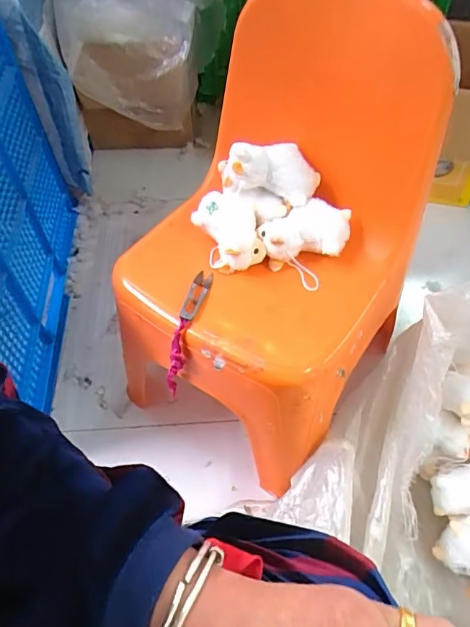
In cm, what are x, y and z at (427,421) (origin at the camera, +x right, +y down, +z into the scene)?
(25.3, 14.2, 62.9)

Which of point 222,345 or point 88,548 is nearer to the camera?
point 88,548

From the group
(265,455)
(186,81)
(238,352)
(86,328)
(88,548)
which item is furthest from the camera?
(186,81)

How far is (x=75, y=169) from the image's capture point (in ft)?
3.343

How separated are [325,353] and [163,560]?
1.151ft

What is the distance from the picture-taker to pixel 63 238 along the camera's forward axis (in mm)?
1029

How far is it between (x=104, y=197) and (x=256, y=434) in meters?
0.792

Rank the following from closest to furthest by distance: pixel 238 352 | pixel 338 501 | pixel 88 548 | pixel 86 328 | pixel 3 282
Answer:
pixel 88 548, pixel 238 352, pixel 338 501, pixel 3 282, pixel 86 328

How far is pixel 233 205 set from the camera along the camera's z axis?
2.235ft

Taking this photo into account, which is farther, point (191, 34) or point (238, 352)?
point (191, 34)

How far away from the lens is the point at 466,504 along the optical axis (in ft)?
2.206

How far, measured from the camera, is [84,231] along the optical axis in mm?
1102

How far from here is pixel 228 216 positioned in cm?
66.1

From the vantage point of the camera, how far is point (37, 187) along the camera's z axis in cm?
90.9

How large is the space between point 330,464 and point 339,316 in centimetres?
20.4

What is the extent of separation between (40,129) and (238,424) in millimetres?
677

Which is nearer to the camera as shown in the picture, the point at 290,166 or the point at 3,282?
the point at 290,166

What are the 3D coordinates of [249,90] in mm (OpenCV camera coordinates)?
(30, -457, 979)

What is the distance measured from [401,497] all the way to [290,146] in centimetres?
49.2

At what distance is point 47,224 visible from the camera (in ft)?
3.125

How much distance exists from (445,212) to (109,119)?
0.831 metres

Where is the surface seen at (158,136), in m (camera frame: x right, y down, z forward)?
(-0.191, -0.440, 1.189)

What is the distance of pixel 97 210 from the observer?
1139 mm
